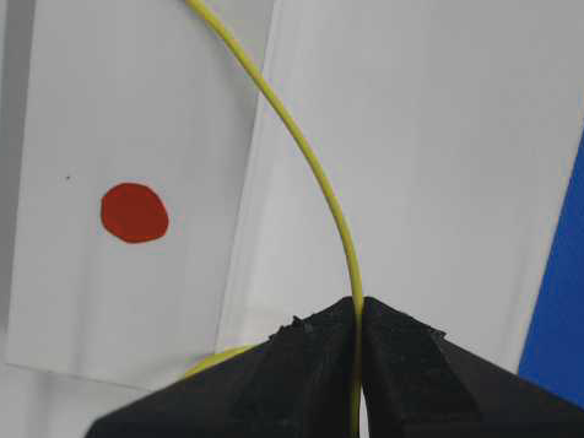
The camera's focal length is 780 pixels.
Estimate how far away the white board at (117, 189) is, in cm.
19.0
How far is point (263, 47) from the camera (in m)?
0.184
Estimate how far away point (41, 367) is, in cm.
20.7
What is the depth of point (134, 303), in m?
0.202
